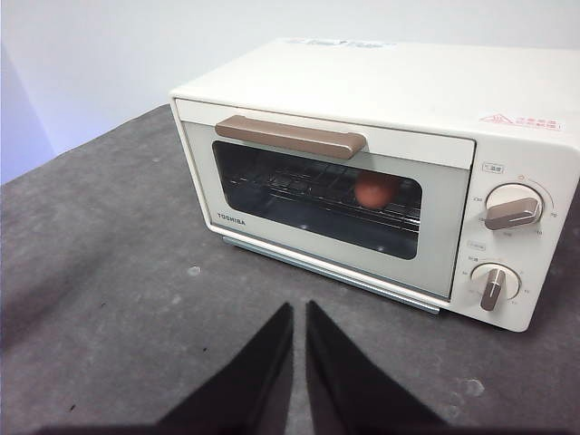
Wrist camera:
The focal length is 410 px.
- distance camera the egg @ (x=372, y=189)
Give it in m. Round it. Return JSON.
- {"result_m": 0.35}
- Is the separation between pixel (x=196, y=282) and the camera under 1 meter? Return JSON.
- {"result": true}
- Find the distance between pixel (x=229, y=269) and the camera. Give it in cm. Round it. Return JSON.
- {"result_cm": 49}
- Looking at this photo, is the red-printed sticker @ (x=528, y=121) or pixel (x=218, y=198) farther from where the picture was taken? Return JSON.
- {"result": "pixel (x=218, y=198)"}
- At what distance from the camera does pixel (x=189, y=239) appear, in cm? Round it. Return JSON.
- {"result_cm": 55}
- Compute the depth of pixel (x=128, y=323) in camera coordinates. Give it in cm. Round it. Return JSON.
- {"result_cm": 44}
